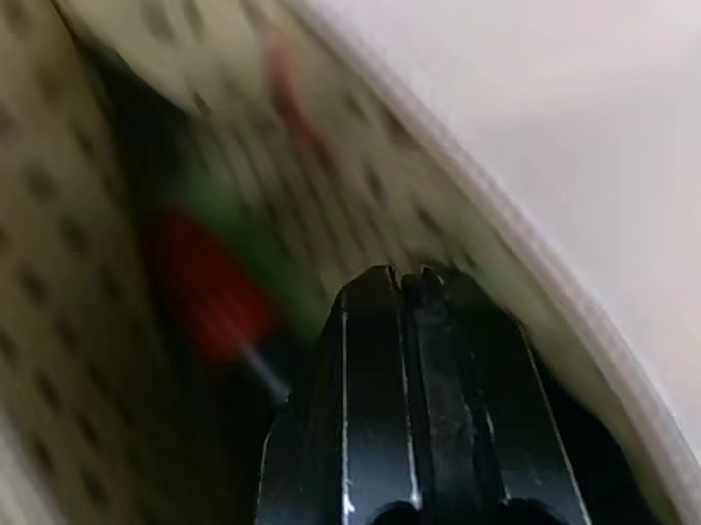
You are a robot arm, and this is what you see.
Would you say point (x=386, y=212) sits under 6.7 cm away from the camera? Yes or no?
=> no
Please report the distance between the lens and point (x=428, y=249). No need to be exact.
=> 9 cm
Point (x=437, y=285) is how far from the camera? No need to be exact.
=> 8 cm
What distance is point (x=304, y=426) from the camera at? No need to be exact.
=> 7 cm
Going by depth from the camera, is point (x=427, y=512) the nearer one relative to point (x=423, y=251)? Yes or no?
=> yes
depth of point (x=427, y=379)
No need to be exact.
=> 7 cm
